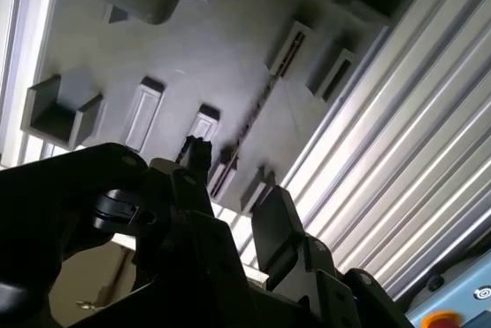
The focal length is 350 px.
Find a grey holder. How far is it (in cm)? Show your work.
Location: (50, 121)
Endpoints: (27, 97), (94, 127)
Apparent size = √((94 - 27)² + (127 - 97)²) = 73 px
Actual size ≈ 5.0 cm
Distance = focal length × actual size / apparent size = 350 × 5.0 / 73 = 24.0 cm
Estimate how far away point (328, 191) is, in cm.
31.1
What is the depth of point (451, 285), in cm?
31.5
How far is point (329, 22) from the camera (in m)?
0.236
